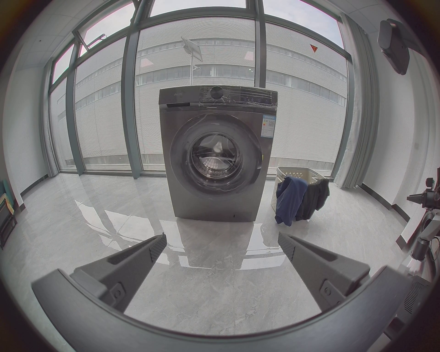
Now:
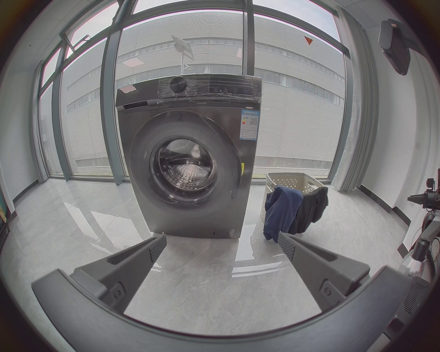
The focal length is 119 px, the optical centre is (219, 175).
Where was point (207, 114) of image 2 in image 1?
[237, 117]
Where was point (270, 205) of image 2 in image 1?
[281, 192]
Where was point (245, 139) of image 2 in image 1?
[265, 137]
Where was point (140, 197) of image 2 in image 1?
[172, 183]
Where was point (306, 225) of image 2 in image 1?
[310, 211]
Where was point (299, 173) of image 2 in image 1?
[304, 168]
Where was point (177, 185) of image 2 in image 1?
[207, 172]
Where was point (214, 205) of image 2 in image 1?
[237, 190]
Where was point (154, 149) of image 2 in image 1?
[192, 142]
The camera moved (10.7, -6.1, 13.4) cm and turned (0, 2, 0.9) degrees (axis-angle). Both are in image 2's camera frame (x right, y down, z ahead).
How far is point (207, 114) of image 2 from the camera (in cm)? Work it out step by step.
Same point in image 1: (237, 117)
Lens distortion: too large to triangulate
Depth ≈ 39.2 cm
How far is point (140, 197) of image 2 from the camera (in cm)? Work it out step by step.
Same point in image 1: (172, 183)
Lens distortion: too large to triangulate
Depth ≈ 55.2 cm
